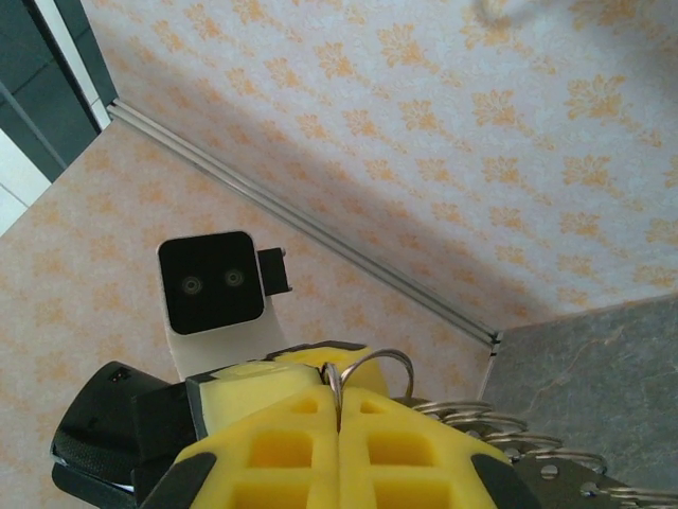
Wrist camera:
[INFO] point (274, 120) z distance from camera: 0.657 m.
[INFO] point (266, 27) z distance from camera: 0.500 m.
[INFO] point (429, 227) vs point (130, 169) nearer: Point (429, 227).
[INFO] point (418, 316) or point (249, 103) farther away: Point (418, 316).
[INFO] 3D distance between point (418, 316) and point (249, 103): 0.554 m.
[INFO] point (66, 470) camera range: 0.221 m.
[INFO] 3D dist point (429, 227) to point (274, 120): 0.308 m.
